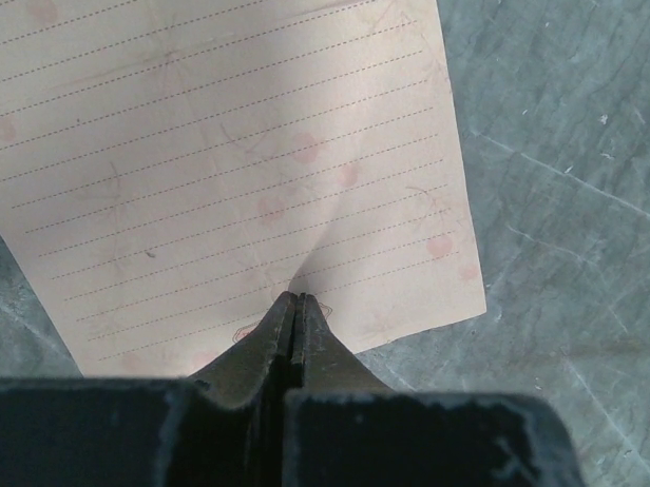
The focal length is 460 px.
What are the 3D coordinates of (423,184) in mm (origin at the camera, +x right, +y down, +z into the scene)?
(31, -18, 144)

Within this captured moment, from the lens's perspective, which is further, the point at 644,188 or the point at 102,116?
the point at 644,188

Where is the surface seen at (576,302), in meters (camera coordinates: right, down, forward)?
(0.092, 0.021, 0.167)

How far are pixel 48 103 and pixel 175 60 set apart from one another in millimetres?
37

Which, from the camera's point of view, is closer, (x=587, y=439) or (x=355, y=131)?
(x=355, y=131)

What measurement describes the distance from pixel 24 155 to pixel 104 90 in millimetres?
30

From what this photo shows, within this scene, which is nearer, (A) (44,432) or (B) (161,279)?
(A) (44,432)

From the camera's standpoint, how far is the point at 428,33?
0.423ft

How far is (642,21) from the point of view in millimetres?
135

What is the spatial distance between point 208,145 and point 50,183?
4.7cm

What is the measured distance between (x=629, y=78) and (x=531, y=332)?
90mm

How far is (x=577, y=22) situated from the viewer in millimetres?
133

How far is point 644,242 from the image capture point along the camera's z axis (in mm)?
162

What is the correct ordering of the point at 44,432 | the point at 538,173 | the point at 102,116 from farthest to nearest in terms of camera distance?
the point at 538,173
the point at 102,116
the point at 44,432

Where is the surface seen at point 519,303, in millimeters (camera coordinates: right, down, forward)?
(70, 21, 164)

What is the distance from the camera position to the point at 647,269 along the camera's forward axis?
166 mm

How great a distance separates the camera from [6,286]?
139mm

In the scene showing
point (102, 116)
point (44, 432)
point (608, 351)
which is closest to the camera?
point (44, 432)

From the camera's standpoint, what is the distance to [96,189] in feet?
0.434

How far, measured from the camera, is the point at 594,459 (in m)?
0.197

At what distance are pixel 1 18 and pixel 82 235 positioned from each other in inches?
2.38

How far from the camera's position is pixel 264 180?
0.451 ft

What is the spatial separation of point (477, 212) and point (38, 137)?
0.134m
